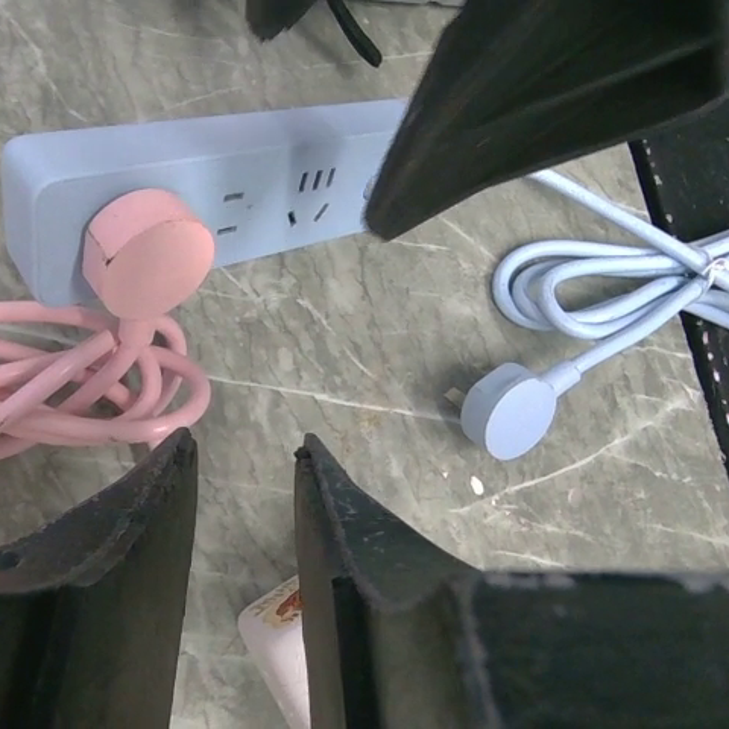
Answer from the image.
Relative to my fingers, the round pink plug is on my left.
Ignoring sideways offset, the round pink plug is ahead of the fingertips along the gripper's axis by 53 millimeters.
